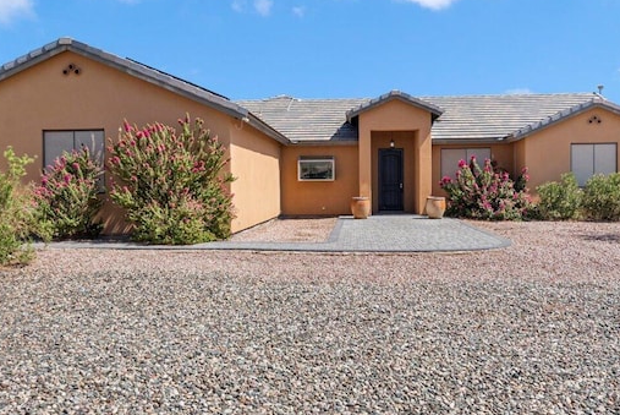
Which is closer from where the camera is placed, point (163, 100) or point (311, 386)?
point (311, 386)

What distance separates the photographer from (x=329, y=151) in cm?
1889

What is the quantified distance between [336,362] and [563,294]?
3.73 m

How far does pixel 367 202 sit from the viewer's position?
17.1 m

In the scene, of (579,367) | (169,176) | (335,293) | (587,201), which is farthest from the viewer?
(587,201)

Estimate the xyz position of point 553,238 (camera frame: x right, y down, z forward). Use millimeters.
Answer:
(5745, 722, 11844)

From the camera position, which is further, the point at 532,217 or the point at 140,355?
the point at 532,217

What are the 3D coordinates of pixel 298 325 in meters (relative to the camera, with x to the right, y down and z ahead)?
(-0.11, 1.20, 5.03)

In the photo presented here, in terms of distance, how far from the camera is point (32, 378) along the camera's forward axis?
365cm

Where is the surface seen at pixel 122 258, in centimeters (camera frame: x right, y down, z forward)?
(-335, 92, 873)

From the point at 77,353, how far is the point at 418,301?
373cm

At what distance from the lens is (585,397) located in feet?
11.4

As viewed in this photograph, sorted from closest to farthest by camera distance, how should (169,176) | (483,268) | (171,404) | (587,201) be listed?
(171,404) < (483,268) < (169,176) < (587,201)

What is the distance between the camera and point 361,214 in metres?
17.0

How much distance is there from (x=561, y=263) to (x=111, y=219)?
9.96 m

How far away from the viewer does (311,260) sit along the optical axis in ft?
28.6

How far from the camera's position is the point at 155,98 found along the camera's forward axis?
12.1m

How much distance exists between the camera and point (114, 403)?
3.27 m

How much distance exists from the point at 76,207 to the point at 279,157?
861cm

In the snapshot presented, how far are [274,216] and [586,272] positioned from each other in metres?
11.1

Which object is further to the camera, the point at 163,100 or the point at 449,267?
the point at 163,100

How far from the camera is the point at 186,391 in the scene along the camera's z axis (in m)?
3.48

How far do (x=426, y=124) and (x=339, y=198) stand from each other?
13.8 ft
